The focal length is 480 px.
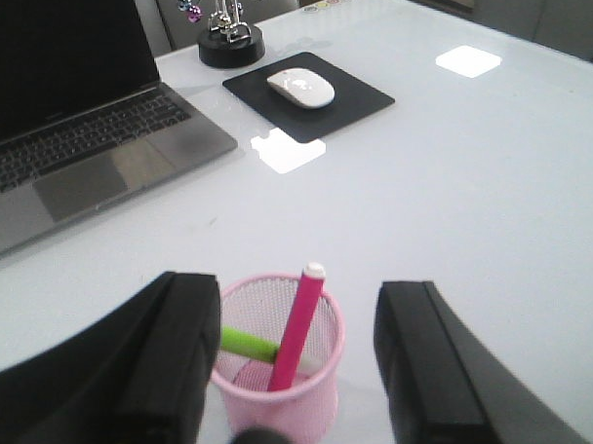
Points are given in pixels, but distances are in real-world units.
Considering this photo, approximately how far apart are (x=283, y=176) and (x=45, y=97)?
334 millimetres

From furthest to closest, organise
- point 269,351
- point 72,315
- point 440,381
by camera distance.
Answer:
point 72,315, point 269,351, point 440,381

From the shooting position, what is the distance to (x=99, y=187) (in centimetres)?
53.0

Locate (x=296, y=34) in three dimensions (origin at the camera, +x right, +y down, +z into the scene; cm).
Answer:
(0.1, -32.4, 81.4)

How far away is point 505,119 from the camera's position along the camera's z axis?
607mm

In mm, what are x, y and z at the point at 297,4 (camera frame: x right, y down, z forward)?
(3, -425, 919)

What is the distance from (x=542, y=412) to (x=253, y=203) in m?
0.453

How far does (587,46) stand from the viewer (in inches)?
36.46

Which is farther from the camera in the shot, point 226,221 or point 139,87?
point 139,87

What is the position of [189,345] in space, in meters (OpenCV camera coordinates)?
(-0.020, 0.023, 0.090)

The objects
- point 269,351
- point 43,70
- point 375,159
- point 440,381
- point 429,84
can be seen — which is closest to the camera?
point 440,381

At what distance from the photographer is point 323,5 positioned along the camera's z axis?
0.903 meters

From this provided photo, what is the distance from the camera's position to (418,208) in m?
0.499

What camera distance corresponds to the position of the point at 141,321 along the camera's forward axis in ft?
0.303

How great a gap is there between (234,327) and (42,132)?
17.39 inches

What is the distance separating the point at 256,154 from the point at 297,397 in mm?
359

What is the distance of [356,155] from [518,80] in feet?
0.956

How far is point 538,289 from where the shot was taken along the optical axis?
422 mm

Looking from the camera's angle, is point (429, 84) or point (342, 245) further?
point (429, 84)

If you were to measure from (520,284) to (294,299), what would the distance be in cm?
22.6

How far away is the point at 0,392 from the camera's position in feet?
0.226

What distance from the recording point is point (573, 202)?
49.6cm

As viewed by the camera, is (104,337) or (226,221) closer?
(104,337)
